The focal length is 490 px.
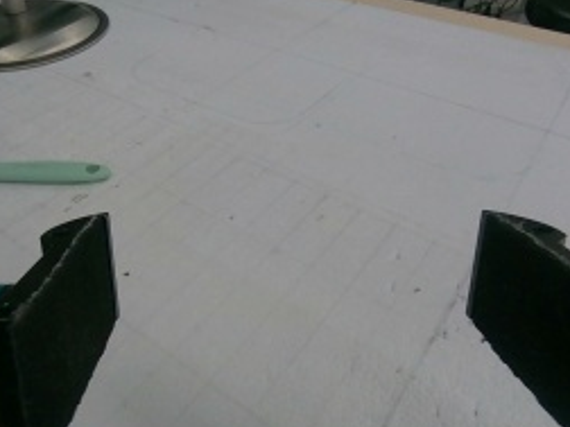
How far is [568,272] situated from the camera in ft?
0.258

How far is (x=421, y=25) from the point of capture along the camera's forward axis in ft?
1.427

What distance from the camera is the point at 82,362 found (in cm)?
8.1

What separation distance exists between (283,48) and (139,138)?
158mm

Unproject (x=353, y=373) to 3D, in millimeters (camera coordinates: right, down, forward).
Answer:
(25, 60, 186)

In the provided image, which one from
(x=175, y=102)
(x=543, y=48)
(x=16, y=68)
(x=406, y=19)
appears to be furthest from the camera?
(x=406, y=19)

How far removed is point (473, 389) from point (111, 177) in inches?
8.03

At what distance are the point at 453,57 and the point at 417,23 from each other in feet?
0.225

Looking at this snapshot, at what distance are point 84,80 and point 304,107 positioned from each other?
16.4 centimetres

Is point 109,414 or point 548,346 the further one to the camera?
point 109,414

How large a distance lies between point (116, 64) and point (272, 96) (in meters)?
0.130

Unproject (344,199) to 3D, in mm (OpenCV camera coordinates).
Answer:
(31, -7, 260)

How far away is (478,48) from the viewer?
1.321ft

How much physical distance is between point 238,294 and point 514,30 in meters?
0.357

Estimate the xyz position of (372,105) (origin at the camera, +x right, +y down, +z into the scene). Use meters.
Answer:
(0.057, -0.072, 0.333)

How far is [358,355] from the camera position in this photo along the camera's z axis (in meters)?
0.192

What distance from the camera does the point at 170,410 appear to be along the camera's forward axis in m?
0.171

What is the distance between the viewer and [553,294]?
3.23 inches

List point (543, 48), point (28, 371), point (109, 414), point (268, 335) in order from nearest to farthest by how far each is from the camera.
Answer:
point (28, 371) < point (109, 414) < point (268, 335) < point (543, 48)

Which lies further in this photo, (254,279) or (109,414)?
(254,279)

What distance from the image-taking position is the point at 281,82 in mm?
353

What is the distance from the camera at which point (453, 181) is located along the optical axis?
0.274m

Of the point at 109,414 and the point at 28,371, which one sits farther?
the point at 109,414
